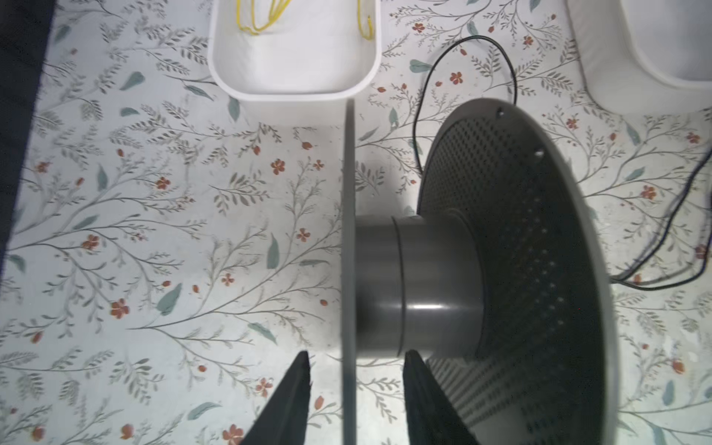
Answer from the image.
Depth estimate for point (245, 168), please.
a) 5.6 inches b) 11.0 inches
b)
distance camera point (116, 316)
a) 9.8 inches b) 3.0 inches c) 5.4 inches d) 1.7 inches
a)
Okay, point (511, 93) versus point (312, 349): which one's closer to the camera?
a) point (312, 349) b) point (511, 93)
a)
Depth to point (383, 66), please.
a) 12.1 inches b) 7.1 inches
a)
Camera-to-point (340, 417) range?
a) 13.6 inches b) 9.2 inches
b)
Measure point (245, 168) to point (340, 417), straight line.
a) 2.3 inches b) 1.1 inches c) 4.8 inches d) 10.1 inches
d)
